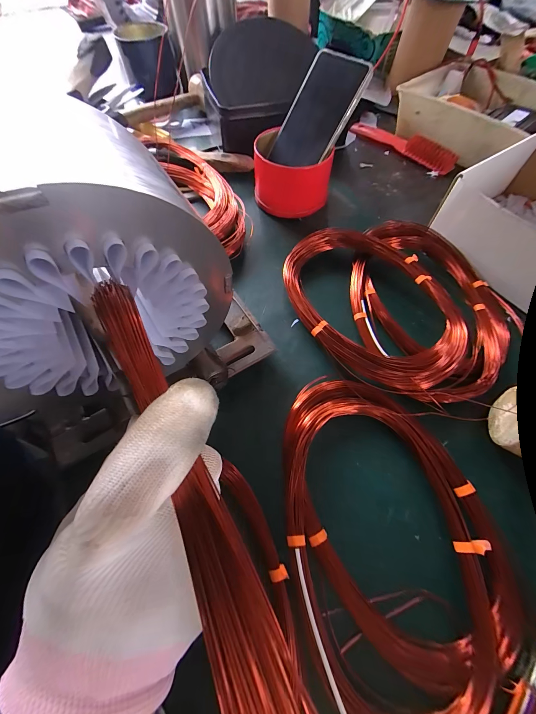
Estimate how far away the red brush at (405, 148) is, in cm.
45.5
